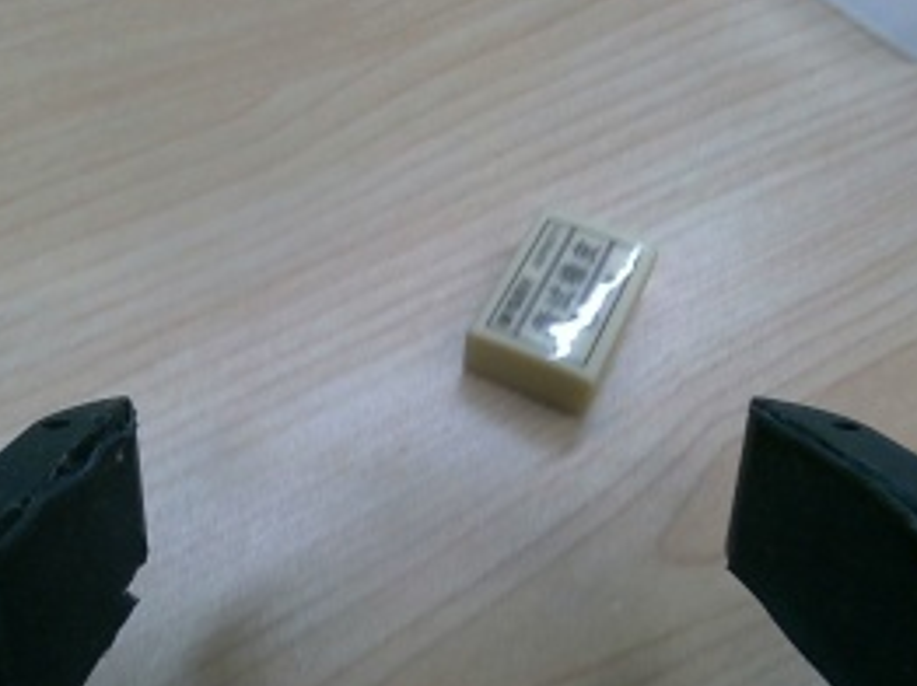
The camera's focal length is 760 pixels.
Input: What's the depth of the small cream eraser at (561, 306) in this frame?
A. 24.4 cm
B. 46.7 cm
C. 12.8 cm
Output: C
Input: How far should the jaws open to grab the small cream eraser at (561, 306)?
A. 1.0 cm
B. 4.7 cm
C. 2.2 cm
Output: C
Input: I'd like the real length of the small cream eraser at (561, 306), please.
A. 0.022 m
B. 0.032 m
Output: B
